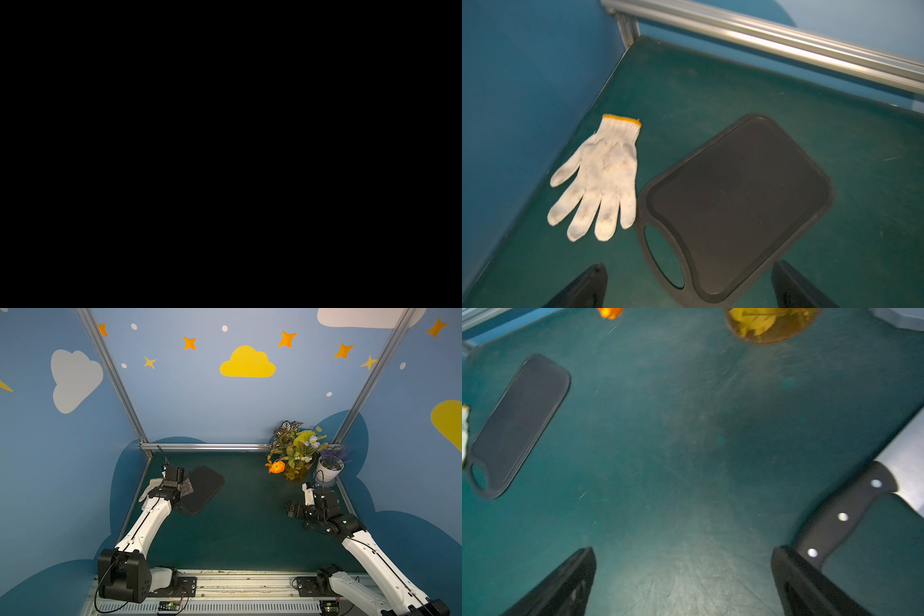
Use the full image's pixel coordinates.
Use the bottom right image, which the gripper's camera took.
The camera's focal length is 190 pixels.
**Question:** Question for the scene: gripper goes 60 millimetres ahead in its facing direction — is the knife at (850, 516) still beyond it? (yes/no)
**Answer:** Yes.

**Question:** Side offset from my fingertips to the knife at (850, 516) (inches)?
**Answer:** 7.1 inches to the right.

